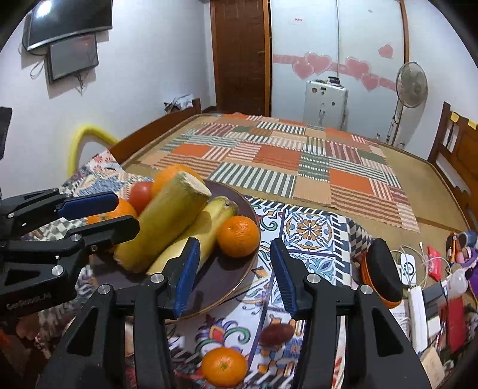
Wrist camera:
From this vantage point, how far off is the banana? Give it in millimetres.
164
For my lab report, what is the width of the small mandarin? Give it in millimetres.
37
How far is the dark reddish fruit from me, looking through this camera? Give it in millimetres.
114
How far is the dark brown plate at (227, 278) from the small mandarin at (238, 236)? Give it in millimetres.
38
